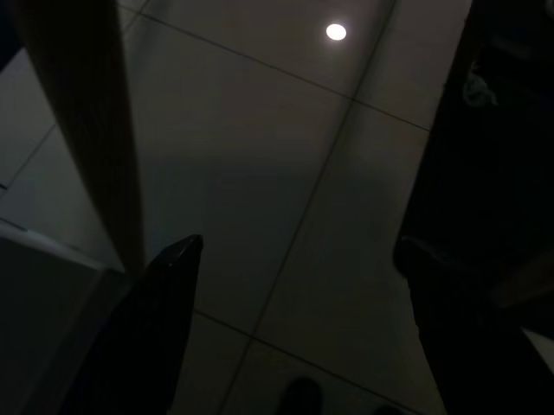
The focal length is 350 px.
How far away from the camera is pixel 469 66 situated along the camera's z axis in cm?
86.9

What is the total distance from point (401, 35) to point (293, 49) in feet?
0.971

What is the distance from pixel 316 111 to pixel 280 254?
1.185 ft

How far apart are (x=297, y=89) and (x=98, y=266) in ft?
1.923

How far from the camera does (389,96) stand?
85.5 centimetres

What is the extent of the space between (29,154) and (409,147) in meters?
0.853

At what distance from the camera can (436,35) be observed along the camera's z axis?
0.916 m

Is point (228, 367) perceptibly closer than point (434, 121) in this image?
Yes

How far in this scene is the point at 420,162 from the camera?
809mm

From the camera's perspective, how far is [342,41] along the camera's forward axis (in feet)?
2.911

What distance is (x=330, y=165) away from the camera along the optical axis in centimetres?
79.0

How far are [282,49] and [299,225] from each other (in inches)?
18.04

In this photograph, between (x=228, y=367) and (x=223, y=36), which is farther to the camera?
(x=223, y=36)

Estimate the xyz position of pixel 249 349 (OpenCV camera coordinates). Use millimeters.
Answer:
(-51, 260, 644)

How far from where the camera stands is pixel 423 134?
83.2 cm

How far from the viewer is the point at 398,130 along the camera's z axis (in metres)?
0.830

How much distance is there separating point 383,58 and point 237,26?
1.255 feet

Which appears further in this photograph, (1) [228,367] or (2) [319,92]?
(2) [319,92]

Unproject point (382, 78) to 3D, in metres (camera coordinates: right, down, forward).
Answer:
(0.264, -0.332, 0.867)

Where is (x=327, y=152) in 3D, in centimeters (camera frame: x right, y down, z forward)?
(11.7, -13.2, 80.0)

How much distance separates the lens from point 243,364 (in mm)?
636
